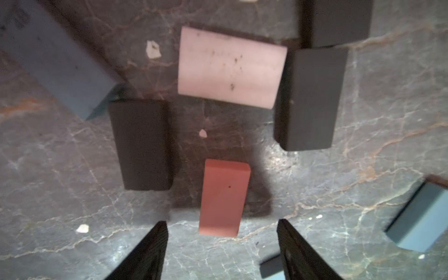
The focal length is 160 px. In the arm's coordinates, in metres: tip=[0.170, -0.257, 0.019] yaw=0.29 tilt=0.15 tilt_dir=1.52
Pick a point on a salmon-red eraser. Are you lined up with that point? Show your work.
Salmon-red eraser: at (224, 197)
Spot straight below the gripper: (222, 227)
Offset right in the image ≈ 0.001 m
Offset up in the image ≈ 0.021 m
Image right, in the arm's axes = (cos(yaw), sin(yaw)) = (cos(0.29), sin(0.29)) = (0.958, 0.286)
Image up, in the arm's axes = (-sin(yaw), cos(yaw)) = (-0.286, 0.958)
Move = offset right · image right + offset up · image up = 0.001 · (0.958, 0.286) + 0.021 · (-0.286, 0.958) = (-0.005, 0.020) m
Goal = tip + move = (0.170, -0.257) + (-0.005, 0.020) = (0.165, -0.237) m
Length of the move = √((-0.005)² + 0.020²) = 0.021 m
Lined up (within 0.02 m)? 0.021 ≥ 0.02, so no
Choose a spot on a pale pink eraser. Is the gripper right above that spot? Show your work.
Pale pink eraser: at (230, 68)
Spot straight below the gripper: (222, 227)
Offset right in the image ≈ 0.003 m
Offset up in the image ≈ 0.084 m
Image right, in the arm's axes = (cos(yaw), sin(yaw)) = (cos(0.29), sin(0.29)) = (0.958, 0.286)
Image up, in the arm's axes = (-sin(yaw), cos(yaw)) = (-0.286, 0.958)
Move = offset right · image right + offset up · image up = 0.003 · (0.958, 0.286) + 0.084 · (-0.286, 0.958) = (-0.021, 0.081) m
Goal = tip + move = (0.170, -0.257) + (-0.021, 0.081) = (0.149, -0.176) m
Length of the move = √((-0.021)² + 0.081²) = 0.084 m
Lined up (within 0.02 m)? 0.084 ≥ 0.02, so no
